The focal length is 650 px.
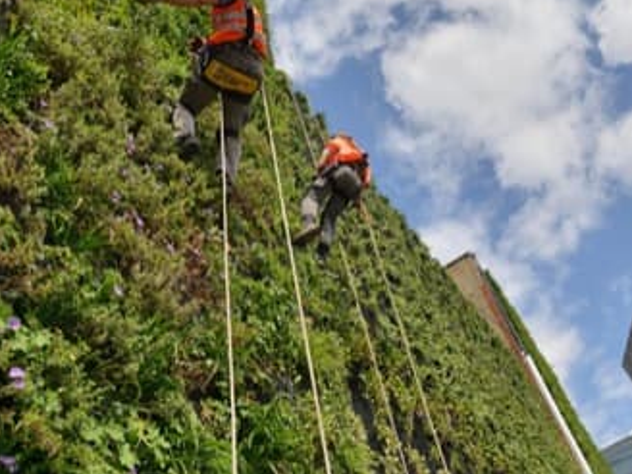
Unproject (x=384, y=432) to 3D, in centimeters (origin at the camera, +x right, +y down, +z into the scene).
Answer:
(58, 169, 574)

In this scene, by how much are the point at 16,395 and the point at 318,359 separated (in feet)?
10.1

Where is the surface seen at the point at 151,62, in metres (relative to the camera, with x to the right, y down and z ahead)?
(-1.30, -1.37, 4.98)

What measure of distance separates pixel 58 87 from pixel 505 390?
11.0 m

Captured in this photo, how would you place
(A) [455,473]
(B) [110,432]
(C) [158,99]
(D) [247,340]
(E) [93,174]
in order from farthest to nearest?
1. (A) [455,473]
2. (C) [158,99]
3. (D) [247,340]
4. (E) [93,174]
5. (B) [110,432]

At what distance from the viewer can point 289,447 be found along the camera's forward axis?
390cm

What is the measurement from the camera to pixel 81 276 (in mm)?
3048

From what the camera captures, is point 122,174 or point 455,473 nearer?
point 122,174

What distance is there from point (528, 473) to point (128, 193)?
7.69 meters

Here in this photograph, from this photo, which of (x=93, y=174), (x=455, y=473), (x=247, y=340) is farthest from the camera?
(x=455, y=473)

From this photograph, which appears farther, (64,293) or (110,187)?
(110,187)

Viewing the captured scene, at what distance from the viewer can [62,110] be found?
3.70 m

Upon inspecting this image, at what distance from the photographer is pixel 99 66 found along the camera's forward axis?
424 cm

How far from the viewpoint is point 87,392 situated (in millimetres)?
2623

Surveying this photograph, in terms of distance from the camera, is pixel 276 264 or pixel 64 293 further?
pixel 276 264

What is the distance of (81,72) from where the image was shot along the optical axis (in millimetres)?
4054

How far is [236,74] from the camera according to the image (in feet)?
17.4

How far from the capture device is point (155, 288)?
11.4 feet

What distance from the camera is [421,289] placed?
11257mm

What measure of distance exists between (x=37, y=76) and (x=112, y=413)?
2054mm

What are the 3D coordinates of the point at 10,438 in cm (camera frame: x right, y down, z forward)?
(-107, 70, 226)

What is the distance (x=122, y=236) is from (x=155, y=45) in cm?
268

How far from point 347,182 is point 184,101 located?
2578 mm
